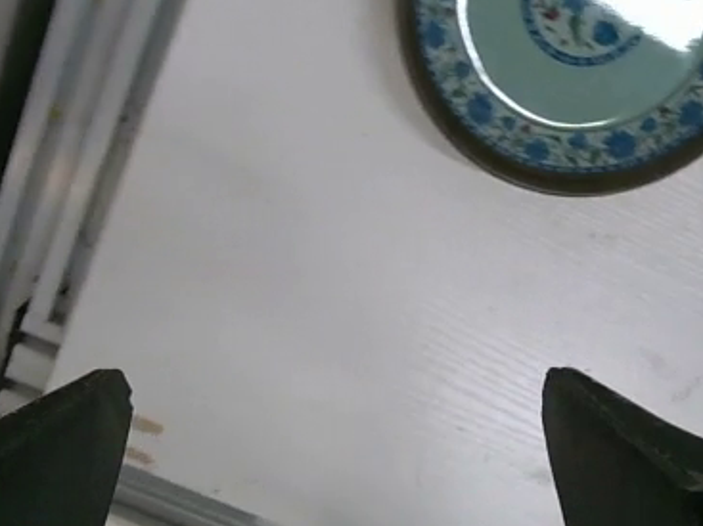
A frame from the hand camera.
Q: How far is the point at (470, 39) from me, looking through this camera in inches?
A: Around 11.7 inches.
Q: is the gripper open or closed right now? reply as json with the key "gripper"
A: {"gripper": "open"}
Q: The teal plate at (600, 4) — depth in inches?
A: Around 11.6 inches.
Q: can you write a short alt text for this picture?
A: a round plate with a blue floral border sits on a pale tabletop, seen from above between two dark gripper fingers.
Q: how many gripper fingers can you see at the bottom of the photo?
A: there are two gripper fingers in view.
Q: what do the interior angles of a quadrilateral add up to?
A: they add up to 360 degrees.
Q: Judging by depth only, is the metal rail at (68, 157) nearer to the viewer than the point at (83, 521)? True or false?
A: False.
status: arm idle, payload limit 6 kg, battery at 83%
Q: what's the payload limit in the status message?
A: the payload limit is 6 kg.
